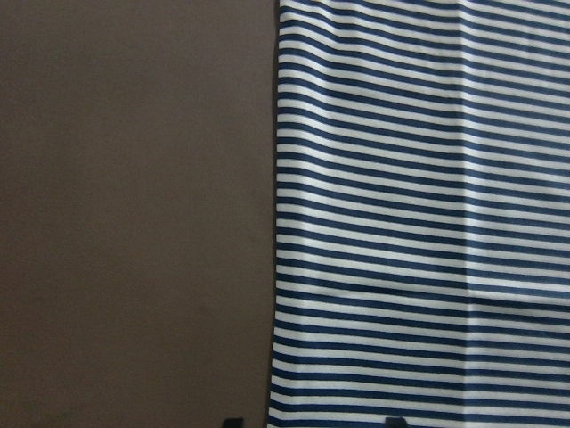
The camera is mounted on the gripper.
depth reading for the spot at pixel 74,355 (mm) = 161
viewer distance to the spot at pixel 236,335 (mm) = 170
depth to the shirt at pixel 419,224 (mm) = 182
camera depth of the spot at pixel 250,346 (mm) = 170
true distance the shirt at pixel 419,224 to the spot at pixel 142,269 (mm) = 119
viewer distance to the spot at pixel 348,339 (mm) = 173
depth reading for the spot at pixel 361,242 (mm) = 178
